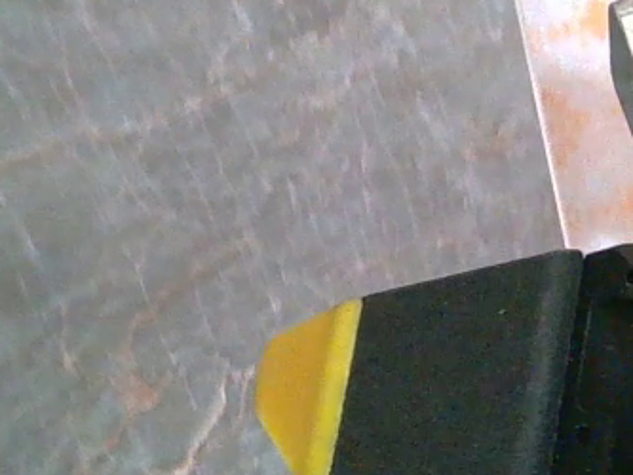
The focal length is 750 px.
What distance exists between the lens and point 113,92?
219 millimetres

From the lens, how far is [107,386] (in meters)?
0.199

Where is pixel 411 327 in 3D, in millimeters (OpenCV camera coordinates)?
(16, 15, 125)

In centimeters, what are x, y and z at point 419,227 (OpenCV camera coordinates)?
(4.7, -0.5, 34.3)

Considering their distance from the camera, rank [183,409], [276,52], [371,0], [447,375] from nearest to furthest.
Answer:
[447,375], [183,409], [276,52], [371,0]

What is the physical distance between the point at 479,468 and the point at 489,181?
0.310m

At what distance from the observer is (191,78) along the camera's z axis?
0.806 feet

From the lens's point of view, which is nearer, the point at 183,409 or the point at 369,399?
the point at 369,399

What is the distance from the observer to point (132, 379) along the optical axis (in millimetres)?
205

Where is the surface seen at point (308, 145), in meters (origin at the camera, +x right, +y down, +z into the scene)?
(-0.003, -0.035, 0.289)

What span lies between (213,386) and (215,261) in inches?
1.56

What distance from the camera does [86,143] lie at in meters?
0.208

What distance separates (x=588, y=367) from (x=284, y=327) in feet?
0.494

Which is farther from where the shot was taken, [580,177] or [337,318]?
[580,177]

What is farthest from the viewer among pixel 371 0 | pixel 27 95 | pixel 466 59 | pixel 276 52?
pixel 466 59

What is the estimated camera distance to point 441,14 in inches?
15.91

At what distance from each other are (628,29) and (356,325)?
77mm

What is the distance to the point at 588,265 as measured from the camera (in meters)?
0.121

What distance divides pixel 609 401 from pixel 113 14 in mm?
179

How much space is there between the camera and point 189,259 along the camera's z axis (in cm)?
23.0

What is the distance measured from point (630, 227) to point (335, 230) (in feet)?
1.138

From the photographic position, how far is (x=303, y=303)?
26.9 cm
